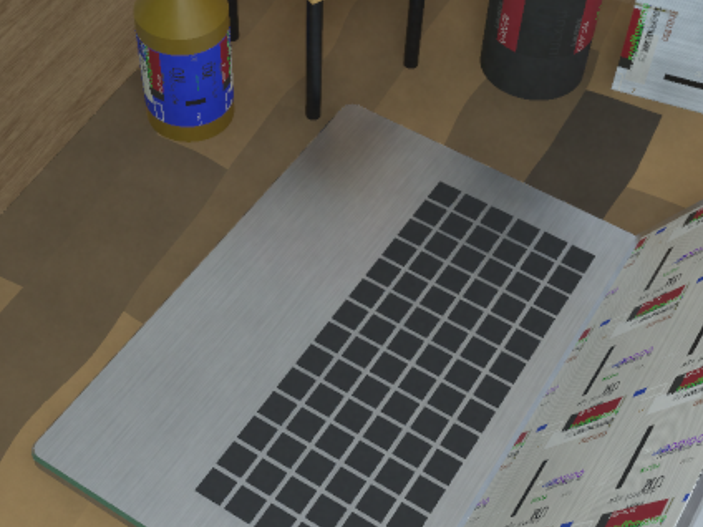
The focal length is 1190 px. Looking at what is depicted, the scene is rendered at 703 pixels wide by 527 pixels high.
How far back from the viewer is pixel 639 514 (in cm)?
47.6

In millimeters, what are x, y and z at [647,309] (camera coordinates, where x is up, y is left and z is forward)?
(-24, -158, 638)

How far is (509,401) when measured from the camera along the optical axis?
67.3cm

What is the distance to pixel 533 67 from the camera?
81.5cm

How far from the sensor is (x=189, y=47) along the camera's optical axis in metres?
0.74

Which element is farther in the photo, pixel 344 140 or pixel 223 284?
pixel 344 140

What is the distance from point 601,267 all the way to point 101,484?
12.75 inches

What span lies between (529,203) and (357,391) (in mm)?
182

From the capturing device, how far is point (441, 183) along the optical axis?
0.77 meters

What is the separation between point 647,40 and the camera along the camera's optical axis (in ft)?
2.64

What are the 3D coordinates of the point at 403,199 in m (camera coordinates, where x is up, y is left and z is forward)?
(0.041, -0.034, 0.763)

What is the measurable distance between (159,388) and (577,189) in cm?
30.8

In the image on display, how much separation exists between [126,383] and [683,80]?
0.43 metres

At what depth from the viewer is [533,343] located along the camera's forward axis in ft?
2.29

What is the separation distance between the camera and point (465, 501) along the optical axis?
635 mm
